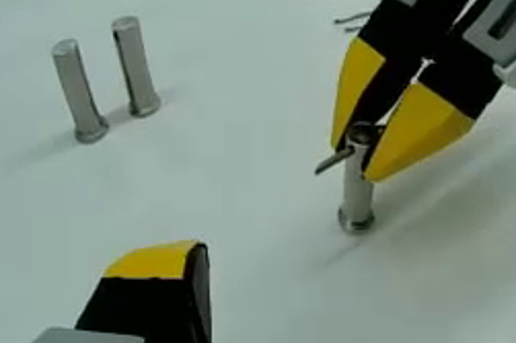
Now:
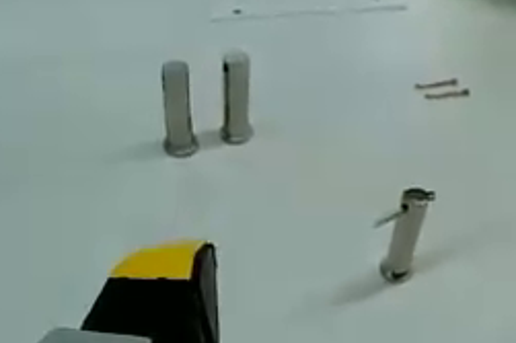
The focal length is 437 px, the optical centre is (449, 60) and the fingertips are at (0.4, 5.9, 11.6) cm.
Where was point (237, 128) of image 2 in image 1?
[144, 99]
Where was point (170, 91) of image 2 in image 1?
[65, 75]
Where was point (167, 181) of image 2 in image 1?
[84, 169]
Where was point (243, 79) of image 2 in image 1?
[137, 45]
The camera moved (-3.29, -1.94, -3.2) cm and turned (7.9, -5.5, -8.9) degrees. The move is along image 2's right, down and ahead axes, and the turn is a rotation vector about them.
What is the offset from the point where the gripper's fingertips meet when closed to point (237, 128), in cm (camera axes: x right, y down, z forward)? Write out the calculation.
Same point in image 1: (144, 99)
Lens distortion: too large to triangulate
Depth by eye ≈ 28.6 cm
Right of the camera ≈ -15.3 cm
Down from the camera ≈ 4.9 cm
Offset = (right, down, depth) − fingertips = (-15.3, 4.9, 28.6) − (0.4, 5.9, 11.6) = (-15.7, -1.0, 17.0) cm
Between the fingers? no
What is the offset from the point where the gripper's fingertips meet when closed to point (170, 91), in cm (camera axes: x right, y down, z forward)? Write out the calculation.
Same point in image 1: (65, 75)
Lens distortion: too large to triangulate
Depth by eye ≈ 23.8 cm
Right of the camera ≈ -17.9 cm
Down from the camera ≈ 2.0 cm
Offset = (right, down, depth) − fingertips = (-17.9, 2.0, 23.8) − (0.4, 5.9, 11.6) = (-18.3, -3.9, 12.2) cm
Between the fingers? no
